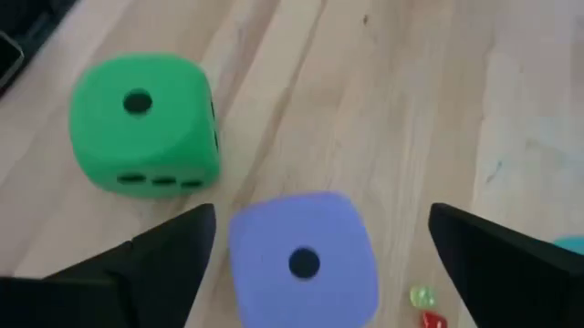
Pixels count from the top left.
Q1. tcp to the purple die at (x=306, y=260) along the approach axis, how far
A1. roughly 3.4 cm

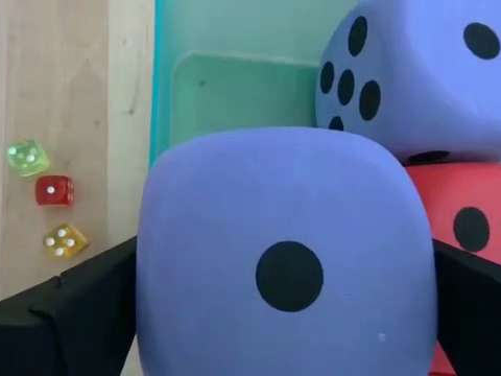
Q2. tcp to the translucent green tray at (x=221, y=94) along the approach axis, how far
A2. roughly 10.6 cm

